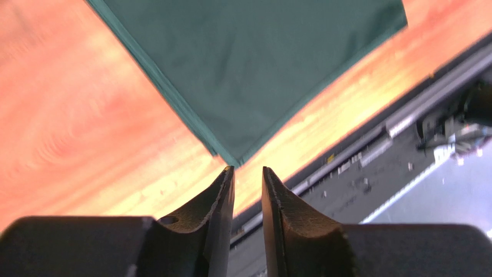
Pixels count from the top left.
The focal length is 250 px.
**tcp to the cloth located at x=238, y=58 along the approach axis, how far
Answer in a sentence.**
The approach-axis offset between the TCP and the cloth located at x=238, y=58 is 11.8 cm.

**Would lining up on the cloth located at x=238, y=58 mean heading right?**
no

